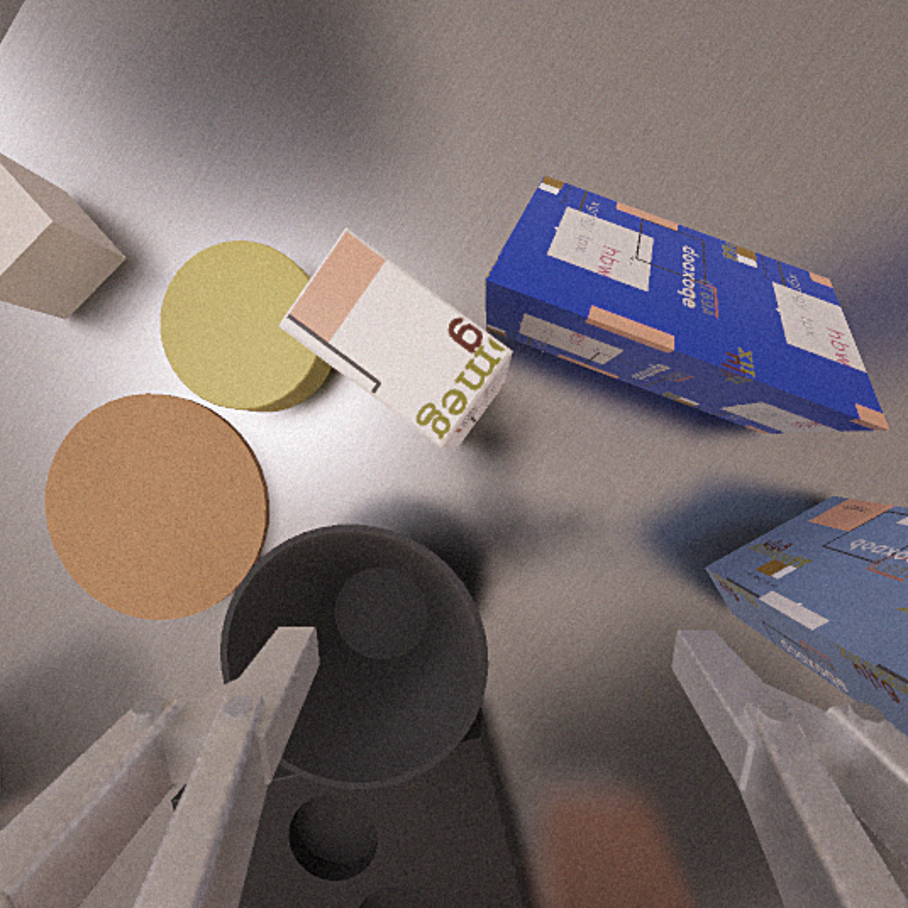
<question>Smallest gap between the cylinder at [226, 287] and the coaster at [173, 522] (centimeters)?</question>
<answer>0.6cm</answer>
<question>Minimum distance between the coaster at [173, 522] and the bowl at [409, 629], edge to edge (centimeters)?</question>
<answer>2.9cm</answer>
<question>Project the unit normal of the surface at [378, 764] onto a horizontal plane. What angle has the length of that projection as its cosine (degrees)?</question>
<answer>17 degrees</answer>
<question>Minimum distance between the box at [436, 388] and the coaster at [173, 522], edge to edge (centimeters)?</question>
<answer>5.5cm</answer>
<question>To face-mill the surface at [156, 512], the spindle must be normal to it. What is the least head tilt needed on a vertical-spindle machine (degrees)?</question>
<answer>0 degrees</answer>
